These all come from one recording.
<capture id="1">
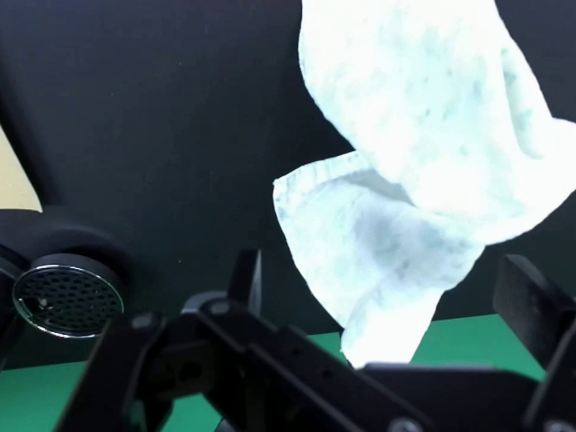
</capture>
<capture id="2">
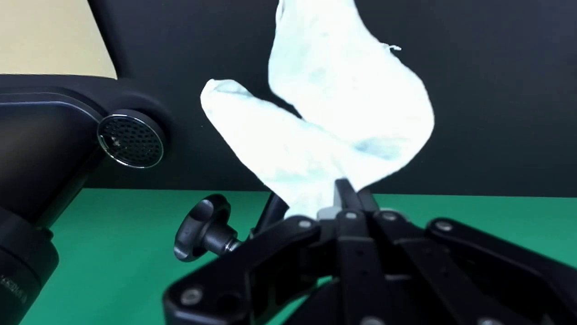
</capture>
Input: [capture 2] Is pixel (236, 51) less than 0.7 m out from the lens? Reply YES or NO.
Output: YES
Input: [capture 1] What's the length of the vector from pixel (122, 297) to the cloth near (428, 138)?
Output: Estimated: 0.31 m.
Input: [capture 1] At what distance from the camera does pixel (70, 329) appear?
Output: Close to 0.41 m.
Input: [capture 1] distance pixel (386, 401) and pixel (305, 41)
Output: My estimate is 0.25 m.
